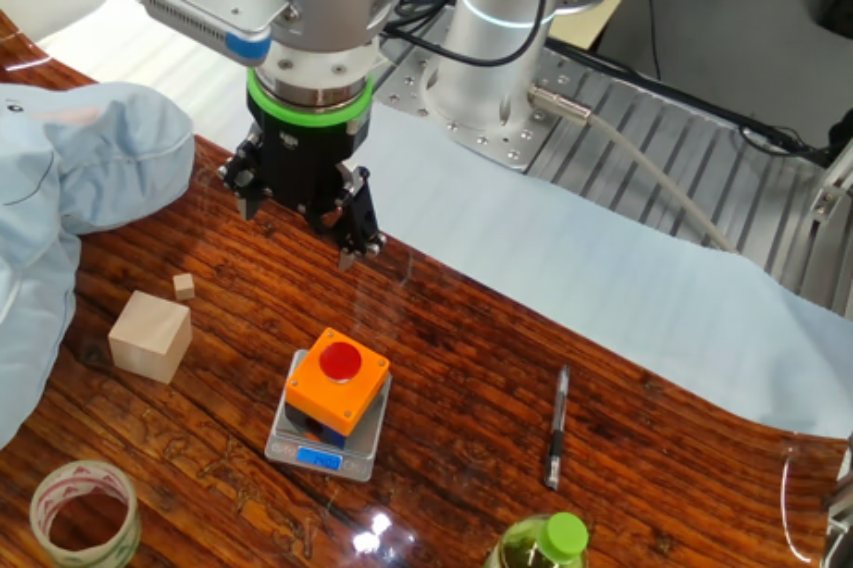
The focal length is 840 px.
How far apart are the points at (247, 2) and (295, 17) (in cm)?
4.2
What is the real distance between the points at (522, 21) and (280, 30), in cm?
57.8
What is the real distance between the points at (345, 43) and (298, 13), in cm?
3.6
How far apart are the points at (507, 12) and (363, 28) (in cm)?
54.1
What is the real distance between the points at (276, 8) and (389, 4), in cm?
7.3
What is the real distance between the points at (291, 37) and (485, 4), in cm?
56.2
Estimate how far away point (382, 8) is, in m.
0.517
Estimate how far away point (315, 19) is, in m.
0.500
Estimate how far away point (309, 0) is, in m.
0.489
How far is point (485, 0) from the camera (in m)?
1.008
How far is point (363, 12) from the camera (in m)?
0.505
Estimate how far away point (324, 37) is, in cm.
51.2
